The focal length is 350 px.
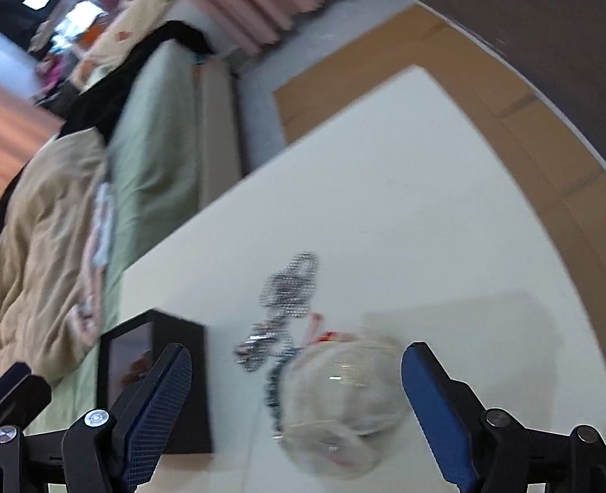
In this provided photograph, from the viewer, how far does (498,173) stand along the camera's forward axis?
0.19 meters

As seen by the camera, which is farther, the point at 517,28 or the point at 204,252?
the point at 517,28

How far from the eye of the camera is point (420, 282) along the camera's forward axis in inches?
7.96

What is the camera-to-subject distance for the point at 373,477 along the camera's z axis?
0.17 metres

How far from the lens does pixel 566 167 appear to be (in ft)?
1.80

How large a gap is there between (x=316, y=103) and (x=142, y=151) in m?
0.66

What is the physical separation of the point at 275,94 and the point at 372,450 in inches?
52.83

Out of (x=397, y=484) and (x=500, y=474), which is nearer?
(x=500, y=474)

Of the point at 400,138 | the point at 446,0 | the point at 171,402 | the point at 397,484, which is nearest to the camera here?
the point at 171,402

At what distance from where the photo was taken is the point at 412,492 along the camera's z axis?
0.15 meters

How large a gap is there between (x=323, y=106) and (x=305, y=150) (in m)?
0.86

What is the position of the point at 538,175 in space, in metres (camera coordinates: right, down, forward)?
(0.490, -0.152, 0.586)

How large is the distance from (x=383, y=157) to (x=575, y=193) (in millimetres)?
553

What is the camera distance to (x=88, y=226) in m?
0.57

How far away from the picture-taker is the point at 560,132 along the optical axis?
57.6cm

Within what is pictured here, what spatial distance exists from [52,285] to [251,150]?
0.87 metres

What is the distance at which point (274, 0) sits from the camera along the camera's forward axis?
4.148 feet

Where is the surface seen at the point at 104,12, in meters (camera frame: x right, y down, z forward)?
(-1.354, -1.643, 1.675)

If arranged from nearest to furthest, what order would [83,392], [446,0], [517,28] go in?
[83,392], [517,28], [446,0]

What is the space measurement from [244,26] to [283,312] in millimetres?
1520

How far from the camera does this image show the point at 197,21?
132.3 cm

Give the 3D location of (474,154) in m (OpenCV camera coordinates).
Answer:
(0.116, -0.063, 0.208)

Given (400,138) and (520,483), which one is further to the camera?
(400,138)
